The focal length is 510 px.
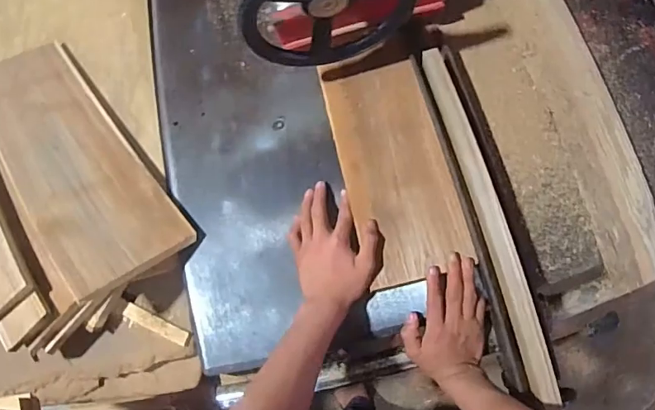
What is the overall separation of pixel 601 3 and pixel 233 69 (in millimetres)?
645

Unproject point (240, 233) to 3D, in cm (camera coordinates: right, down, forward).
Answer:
(-12.4, 4.1, 72.1)

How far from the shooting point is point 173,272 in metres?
0.761

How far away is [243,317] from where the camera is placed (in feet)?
2.280

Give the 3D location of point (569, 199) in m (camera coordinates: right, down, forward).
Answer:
(0.345, -0.002, 0.670)

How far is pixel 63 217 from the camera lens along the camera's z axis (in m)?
0.662

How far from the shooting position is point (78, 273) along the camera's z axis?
2.019ft

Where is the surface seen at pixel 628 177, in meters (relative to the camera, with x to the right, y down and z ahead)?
(0.436, -0.030, 0.645)

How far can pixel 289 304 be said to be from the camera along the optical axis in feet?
2.265

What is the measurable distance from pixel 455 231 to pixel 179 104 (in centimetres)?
47.5

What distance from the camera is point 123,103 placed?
81.9cm

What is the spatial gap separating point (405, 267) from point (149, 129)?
0.471 m

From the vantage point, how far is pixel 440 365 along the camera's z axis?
64.1 centimetres

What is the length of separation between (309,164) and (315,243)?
4.99 inches

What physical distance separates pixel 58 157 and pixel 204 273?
29.8 cm

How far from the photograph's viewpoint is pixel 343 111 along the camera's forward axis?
2.380 feet

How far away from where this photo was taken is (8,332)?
62.7cm
